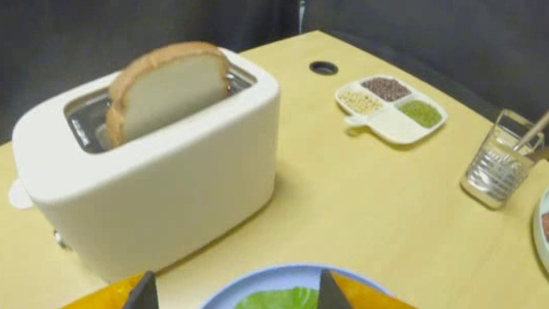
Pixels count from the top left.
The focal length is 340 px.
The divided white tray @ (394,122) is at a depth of 48.7 cm.
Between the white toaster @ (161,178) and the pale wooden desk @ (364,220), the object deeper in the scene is the pale wooden desk.
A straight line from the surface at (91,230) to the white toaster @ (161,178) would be 6.7 cm long.
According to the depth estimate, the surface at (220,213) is 30.5 cm from the camera.
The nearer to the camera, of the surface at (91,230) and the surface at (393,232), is the surface at (91,230).
